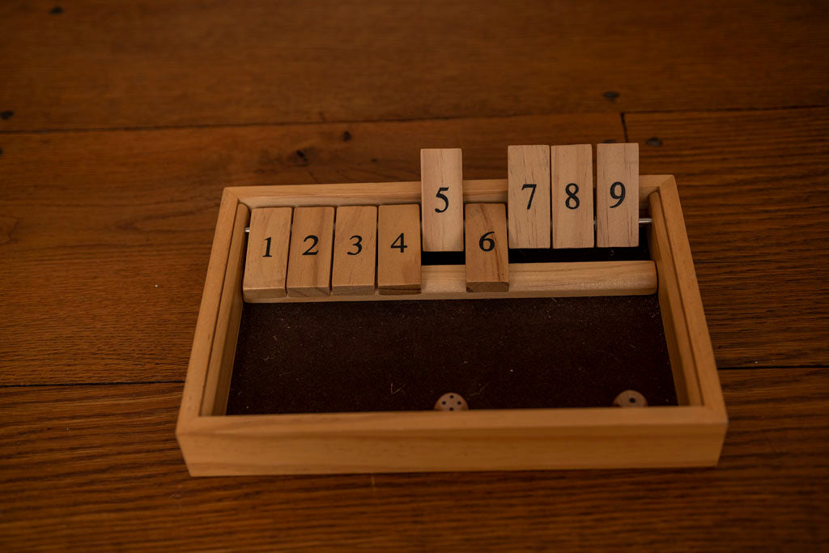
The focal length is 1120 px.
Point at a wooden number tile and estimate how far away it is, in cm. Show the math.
Pixel: (617, 195)
Opposite edges: (617, 245), (618, 144)
Size in pixels = sqrt((618 - 617)^2 + (245 - 144)^2) = 101 px
True size ≈ 4.6 cm
Depth = focal length * true size / size in pixels = 1120 * 4.6 / 101 = 51.0 cm
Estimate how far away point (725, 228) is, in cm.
56.3
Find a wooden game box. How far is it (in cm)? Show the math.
Pixel: (433, 427)
Opposite edges: (188, 370), (711, 357)
Size in pixels = sqrt((711 - 188)^2 + (370 - 357)^2) = 523 px
True size ≈ 22.1 cm
Depth = focal length * true size / size in pixels = 1120 * 22.1 / 523 = 47.3 cm
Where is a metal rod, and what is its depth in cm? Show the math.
Pixel: (643, 220)
Opposite edges: (244, 231), (652, 220)
Size in pixels = sqrt((652 - 244)^2 + (231 - 220)^2) = 408 px
True size ≈ 19.1 cm
Depth = focal length * true size / size in pixels = 1120 * 19.1 / 408 = 52.4 cm
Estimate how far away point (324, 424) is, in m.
0.462
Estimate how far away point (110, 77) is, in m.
0.664
